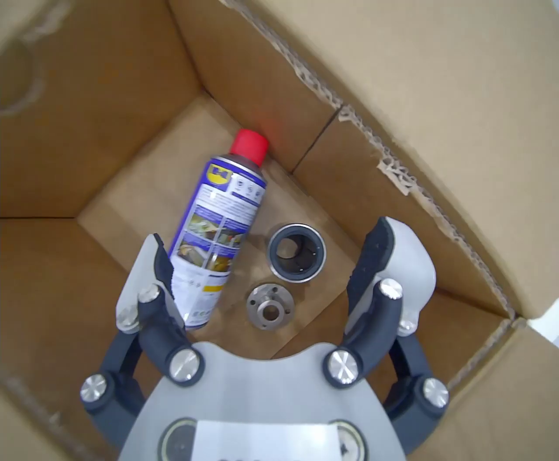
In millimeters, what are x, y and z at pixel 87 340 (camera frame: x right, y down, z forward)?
(-139, 89, 149)

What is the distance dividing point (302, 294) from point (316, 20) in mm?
242

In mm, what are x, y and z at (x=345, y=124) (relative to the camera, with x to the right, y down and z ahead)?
(36, -48, 100)

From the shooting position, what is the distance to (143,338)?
2.55 inches

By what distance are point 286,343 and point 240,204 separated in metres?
0.185

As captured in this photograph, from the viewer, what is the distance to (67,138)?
0.159 meters

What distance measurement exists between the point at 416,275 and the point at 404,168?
49 millimetres

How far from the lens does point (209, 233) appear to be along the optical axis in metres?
0.182

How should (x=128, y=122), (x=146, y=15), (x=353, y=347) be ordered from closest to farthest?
(x=353, y=347)
(x=146, y=15)
(x=128, y=122)

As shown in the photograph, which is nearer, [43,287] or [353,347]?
[353,347]

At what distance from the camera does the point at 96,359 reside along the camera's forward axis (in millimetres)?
144

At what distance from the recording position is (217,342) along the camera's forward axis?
9.80 inches

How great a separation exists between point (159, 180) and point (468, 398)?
312mm

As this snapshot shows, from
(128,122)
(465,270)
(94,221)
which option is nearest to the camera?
(465,270)

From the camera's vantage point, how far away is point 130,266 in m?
0.240

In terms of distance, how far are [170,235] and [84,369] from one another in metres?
0.140

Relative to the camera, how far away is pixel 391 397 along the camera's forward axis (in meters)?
0.067

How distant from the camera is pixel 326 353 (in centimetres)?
5.9

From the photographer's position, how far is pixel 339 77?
0.087 m

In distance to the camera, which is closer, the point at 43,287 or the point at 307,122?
the point at 307,122

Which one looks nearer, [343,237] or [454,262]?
[454,262]

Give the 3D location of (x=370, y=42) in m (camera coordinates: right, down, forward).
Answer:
(0.043, -0.079, 0.085)

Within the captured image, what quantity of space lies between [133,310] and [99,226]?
0.217m
